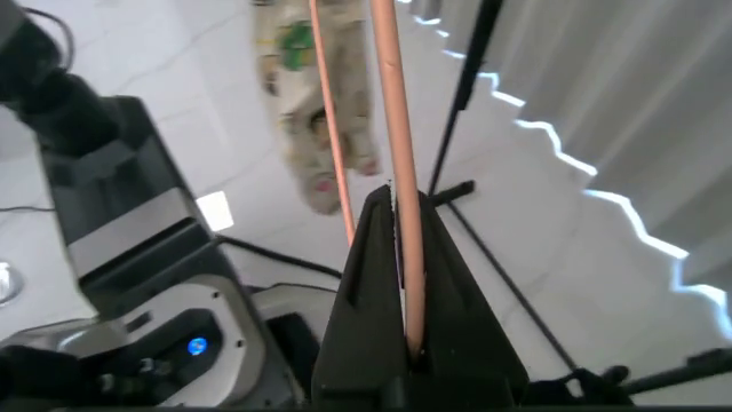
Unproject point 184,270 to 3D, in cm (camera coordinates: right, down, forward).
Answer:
(-21.0, 7.7, 43.3)

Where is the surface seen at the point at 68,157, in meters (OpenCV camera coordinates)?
(-0.386, -0.062, 0.476)

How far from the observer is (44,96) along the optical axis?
0.414 meters

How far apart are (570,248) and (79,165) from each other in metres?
1.335

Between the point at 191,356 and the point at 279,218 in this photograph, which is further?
the point at 279,218

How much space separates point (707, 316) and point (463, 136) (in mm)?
983

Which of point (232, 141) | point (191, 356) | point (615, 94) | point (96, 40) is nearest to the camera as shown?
point (191, 356)

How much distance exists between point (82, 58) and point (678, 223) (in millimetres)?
2424

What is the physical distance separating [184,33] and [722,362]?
2.187 meters

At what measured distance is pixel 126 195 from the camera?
1.499 ft

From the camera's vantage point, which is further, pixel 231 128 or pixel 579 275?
pixel 231 128

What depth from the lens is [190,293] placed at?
1.283ft

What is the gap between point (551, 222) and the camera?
4.264 ft

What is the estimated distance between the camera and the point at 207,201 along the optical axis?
1282 mm

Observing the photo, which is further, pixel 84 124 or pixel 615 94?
pixel 615 94

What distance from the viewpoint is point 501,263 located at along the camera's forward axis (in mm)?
1212

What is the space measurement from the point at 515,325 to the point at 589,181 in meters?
0.656

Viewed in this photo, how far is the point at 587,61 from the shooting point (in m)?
1.246

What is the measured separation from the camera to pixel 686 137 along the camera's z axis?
41.61 inches

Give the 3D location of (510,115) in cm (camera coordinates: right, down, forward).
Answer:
(63.1, -38.5, 157.4)

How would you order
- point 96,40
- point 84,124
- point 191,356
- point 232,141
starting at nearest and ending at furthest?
point 191,356
point 84,124
point 232,141
point 96,40

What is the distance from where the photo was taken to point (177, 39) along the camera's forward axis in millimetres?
1774

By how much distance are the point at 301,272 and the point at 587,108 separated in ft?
3.737
